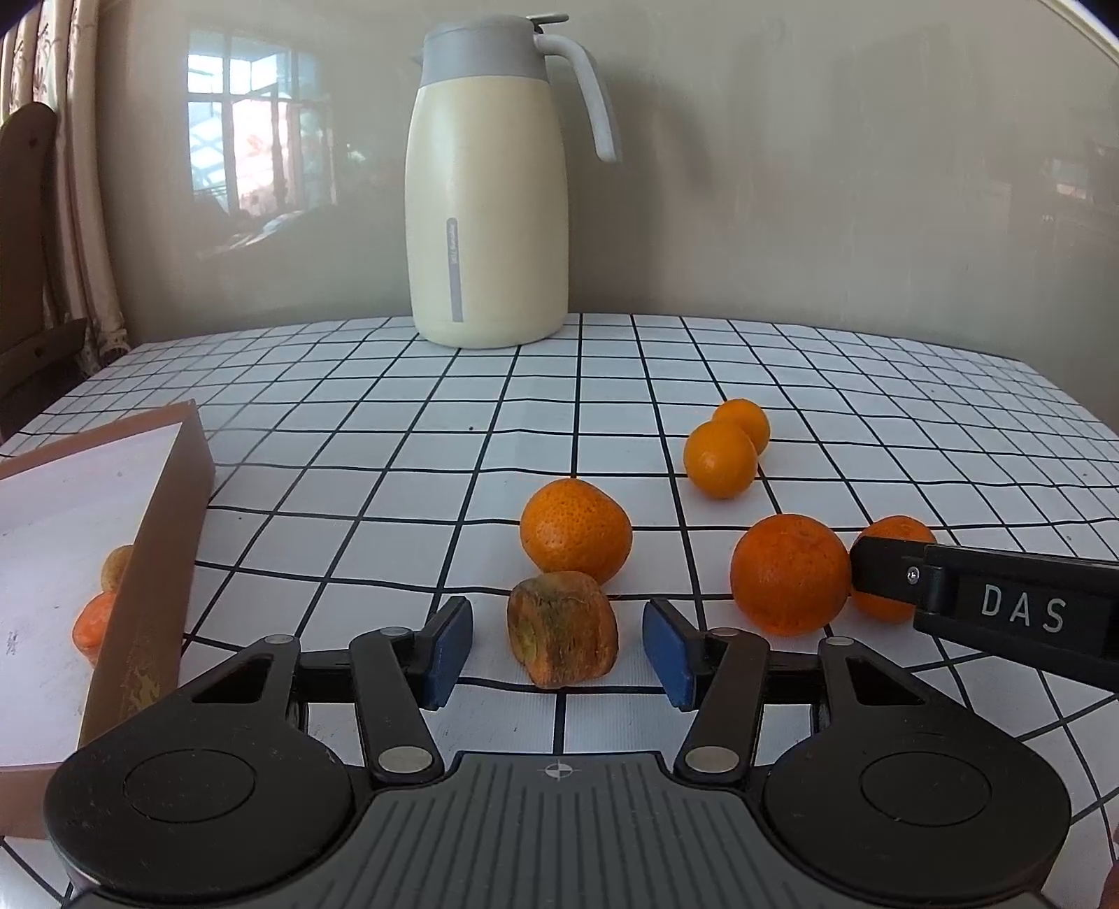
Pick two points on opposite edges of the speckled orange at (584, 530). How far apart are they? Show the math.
Physical span ≈ 3.8 cm
Endpoints: (522, 517), (631, 540)
Span in pixels = √((631 − 522)² + (540 − 517)²) = 111 px
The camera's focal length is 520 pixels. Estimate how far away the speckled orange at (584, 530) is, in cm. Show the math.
Distance = focal length × physical span ÷ span in pixels = 520 × 3.8 ÷ 111 = 17.8 cm
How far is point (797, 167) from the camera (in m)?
0.41
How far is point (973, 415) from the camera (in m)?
0.32
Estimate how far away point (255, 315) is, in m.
0.53
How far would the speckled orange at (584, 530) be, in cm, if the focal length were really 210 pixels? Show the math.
Distance = focal length × physical span ÷ span in pixels = 210 × 3.8 ÷ 111 = 7.2 cm
